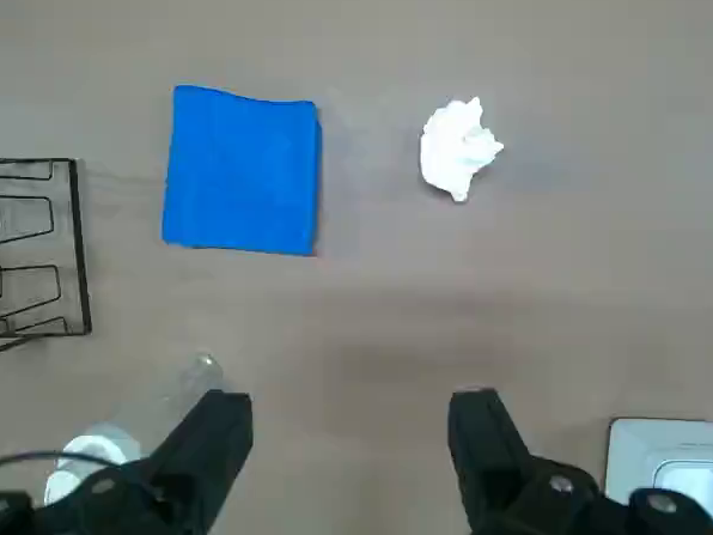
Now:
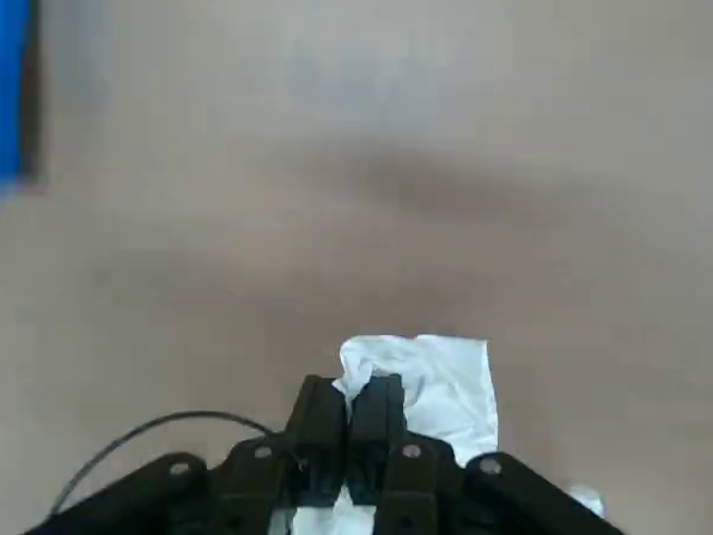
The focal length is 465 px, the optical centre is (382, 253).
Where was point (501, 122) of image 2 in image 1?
[598, 162]
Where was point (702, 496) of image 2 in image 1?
out of view
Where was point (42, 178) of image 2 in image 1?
[322, 247]
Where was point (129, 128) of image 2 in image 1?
[377, 206]
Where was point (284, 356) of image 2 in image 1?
[485, 340]
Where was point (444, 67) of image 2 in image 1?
[559, 138]
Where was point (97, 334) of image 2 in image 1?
[356, 349]
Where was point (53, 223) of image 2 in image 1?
[328, 275]
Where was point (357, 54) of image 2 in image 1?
[508, 140]
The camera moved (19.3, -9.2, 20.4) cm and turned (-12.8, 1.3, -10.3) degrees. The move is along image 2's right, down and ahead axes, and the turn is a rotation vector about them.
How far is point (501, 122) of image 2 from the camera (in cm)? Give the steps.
In image 1: (598, 162)
Lens distortion: small
Corrected for the turn = (598, 162) rotated by (12.8, -1.3, 10.3) degrees = (621, 92)
Disparity in x = 621 - 501 = 120 px
Pixels from centre = 621 - 382 = 239 px
Depth = (focal length * move right - pixels from centre * move ahead) / disparity = (465 * 19.3 - 239 * 20.4) / 120 = (8974.5 - 4875.6) / 120 = 4098.9 / 120 = 34.2 cm
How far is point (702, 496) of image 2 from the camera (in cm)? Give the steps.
In image 1: out of view, so can't triangulate
Estimated depth ~ 43.7 cm
